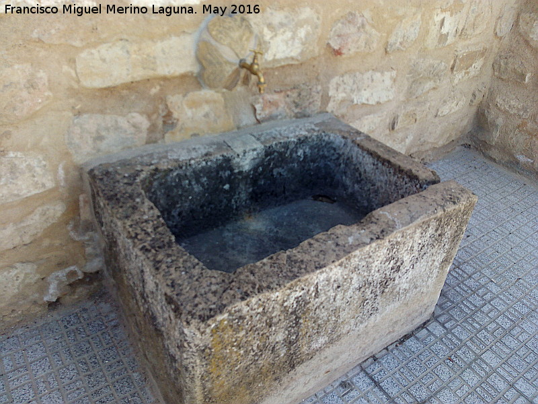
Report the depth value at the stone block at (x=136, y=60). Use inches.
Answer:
Roughly 64.1 in from the viewpoint.
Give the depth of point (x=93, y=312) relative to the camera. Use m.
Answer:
1.838 m or so.
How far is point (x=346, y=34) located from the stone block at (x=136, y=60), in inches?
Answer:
Close to 28.0 in.
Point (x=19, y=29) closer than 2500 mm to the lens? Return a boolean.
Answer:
True
